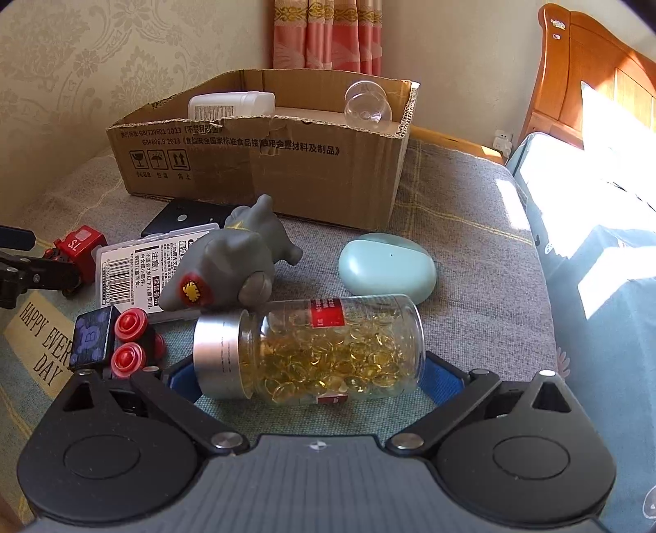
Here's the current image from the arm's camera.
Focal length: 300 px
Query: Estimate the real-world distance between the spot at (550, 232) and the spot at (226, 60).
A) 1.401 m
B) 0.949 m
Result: B) 0.949 m
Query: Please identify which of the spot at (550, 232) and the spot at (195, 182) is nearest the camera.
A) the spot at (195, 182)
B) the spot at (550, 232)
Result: A) the spot at (195, 182)
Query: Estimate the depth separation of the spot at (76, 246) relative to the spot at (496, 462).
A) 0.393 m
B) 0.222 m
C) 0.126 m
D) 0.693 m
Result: C) 0.126 m
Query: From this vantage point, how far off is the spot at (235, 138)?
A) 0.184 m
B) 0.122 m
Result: A) 0.184 m
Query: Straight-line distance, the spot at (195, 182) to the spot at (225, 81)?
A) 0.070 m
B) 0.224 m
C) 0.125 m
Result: B) 0.224 m
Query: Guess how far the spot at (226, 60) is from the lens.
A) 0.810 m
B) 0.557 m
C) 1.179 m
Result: B) 0.557 m
